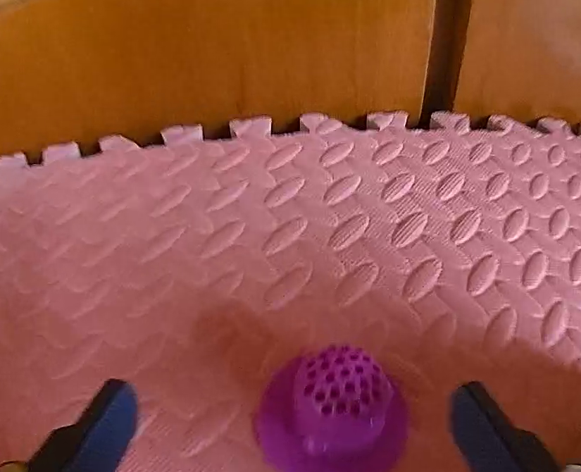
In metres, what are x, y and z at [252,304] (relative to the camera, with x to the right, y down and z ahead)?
(-0.017, 0.030, 0.190)

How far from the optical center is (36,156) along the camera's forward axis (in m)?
0.283

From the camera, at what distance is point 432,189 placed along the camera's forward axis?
23.6 centimetres

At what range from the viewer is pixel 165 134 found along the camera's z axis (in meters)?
0.280

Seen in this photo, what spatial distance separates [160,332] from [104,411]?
92 mm

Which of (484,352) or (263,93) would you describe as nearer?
(484,352)

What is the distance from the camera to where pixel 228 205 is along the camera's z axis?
23.1cm

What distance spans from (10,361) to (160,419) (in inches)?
3.36

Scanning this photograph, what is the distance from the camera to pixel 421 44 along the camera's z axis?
0.250m

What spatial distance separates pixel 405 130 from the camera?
0.273m

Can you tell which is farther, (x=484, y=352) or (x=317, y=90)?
(x=317, y=90)

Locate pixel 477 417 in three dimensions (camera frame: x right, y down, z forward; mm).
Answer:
(44, 42, 88)

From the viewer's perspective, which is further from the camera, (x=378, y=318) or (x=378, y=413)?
(x=378, y=318)

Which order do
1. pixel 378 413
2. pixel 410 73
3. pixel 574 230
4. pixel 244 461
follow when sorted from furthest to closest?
pixel 410 73
pixel 574 230
pixel 244 461
pixel 378 413

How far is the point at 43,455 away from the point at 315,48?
0.822ft

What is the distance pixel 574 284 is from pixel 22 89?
0.360m

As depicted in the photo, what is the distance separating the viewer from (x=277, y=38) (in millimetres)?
245

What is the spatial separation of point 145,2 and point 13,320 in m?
0.191

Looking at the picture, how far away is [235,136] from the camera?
0.276 metres

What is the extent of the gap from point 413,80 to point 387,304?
16.3cm

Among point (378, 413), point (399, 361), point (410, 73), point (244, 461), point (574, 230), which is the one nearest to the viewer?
point (378, 413)

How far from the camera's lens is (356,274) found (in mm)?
199

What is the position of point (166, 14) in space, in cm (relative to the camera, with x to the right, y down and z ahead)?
(-7.3, -13.2, 22.6)
